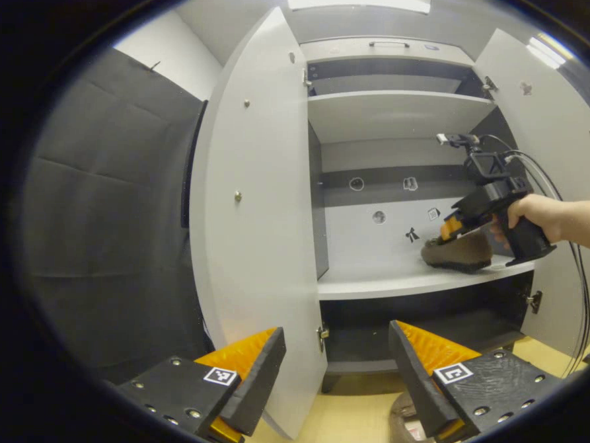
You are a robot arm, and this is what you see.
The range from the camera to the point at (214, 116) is 0.124 m.
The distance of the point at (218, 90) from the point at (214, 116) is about 0.033 m.
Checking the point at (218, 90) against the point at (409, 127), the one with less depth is the point at (218, 90).
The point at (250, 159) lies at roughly 0.174 m from the camera.
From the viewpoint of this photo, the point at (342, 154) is 0.597 m away.
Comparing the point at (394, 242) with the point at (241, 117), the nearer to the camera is the point at (241, 117).
